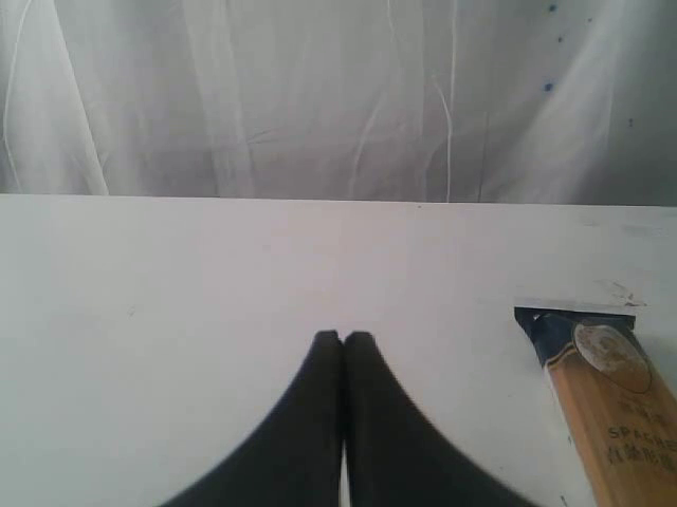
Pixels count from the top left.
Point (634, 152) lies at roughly 29.5 in from the camera.
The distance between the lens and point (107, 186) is 33.9 in.
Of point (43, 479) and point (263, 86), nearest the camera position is point (43, 479).
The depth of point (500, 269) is 21.8 in.
